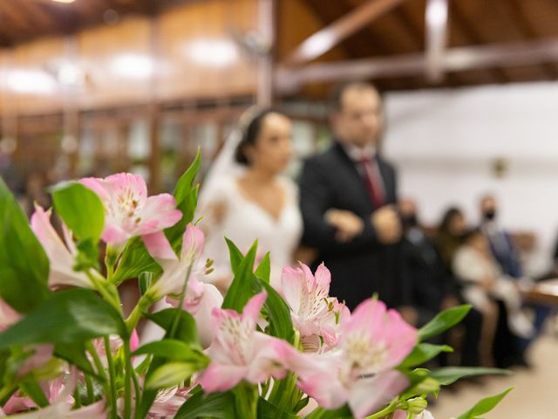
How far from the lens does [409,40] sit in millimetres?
7828

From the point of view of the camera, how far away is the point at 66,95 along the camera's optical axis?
9.88m

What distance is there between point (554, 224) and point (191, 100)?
15.2 ft

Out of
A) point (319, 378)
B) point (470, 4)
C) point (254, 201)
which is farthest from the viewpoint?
point (470, 4)

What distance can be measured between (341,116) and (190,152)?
18.7 feet

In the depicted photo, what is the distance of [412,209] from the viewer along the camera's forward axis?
5672 mm

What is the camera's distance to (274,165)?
2570 mm

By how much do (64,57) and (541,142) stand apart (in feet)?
21.5

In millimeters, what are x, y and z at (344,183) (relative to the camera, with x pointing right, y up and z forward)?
(246, 96, 2523)

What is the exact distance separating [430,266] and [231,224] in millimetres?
2091

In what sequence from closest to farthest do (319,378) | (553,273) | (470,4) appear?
(319,378)
(553,273)
(470,4)

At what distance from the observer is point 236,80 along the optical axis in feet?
25.5

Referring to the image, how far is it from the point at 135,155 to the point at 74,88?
1.68 m

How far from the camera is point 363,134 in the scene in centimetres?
247

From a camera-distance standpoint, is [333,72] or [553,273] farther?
[333,72]

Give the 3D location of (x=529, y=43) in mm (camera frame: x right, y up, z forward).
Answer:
(2605, 1726, 7031)

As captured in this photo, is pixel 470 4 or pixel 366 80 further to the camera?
pixel 366 80

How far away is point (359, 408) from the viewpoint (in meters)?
0.36

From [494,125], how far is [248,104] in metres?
3.18

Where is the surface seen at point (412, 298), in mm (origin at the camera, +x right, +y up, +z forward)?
(841, -561, 4250)

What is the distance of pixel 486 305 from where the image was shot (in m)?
4.99

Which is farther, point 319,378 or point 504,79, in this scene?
point 504,79

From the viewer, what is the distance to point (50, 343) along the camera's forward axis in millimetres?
359
